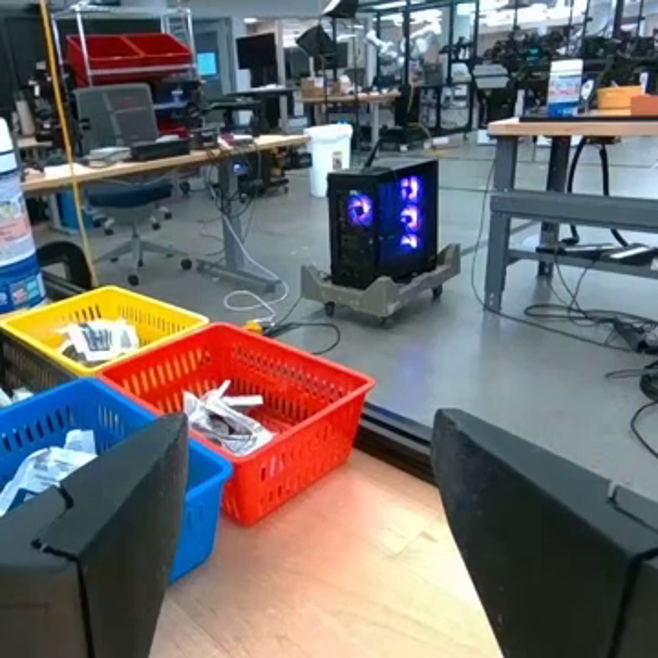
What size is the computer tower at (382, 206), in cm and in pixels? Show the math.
True size ≈ 51.8 cm
Edges: (382, 161), (382, 275)
Size in pixels = 275 − 161 = 114 px
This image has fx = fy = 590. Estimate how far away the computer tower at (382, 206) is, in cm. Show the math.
Distance = focal length × true size ÷ size in pixels = 590 × 51.8 ÷ 114 = 268.1 cm
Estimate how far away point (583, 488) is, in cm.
7.2
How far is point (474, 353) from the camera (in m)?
2.44
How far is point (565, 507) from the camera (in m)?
0.07
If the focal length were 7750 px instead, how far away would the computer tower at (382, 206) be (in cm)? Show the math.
Distance = focal length × true size ÷ size in pixels = 7750 × 51.8 ÷ 114 = 3521.5 cm
